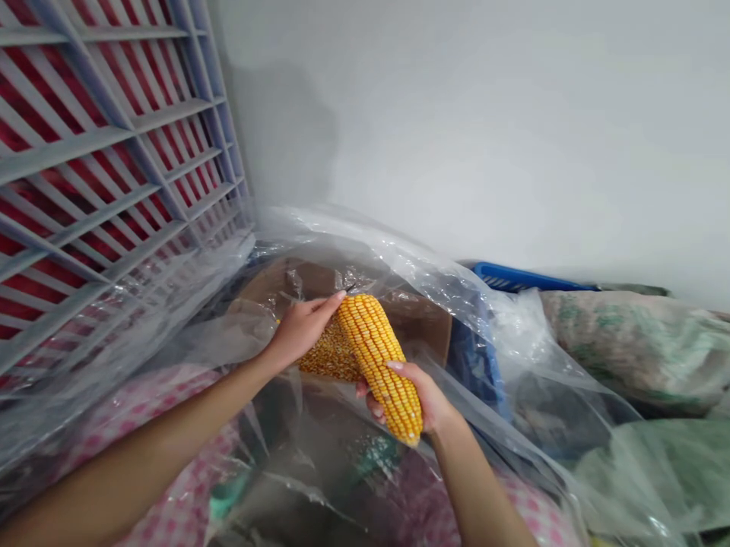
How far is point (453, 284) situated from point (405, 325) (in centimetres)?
44.7

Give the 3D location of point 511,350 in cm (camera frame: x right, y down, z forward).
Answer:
(25.7, 18.0, 41.4)

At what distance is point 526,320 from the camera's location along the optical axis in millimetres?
465

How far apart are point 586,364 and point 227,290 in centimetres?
70.5

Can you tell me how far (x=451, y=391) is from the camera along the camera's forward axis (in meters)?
0.36

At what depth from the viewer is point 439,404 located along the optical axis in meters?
0.26

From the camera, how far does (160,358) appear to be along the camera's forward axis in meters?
0.28

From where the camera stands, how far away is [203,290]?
27.4cm

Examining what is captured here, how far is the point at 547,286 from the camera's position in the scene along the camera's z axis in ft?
1.95

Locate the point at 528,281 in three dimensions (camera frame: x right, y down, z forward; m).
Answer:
(0.425, 0.027, 0.609)

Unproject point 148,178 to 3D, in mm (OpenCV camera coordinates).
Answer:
(-201, -118, 226)

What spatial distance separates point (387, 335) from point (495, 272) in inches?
17.61

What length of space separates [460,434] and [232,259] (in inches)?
14.61

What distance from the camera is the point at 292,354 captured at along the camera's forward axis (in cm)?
24.2

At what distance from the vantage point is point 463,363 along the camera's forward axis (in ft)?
1.41

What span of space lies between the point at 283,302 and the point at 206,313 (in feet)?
0.46

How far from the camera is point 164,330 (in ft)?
0.77
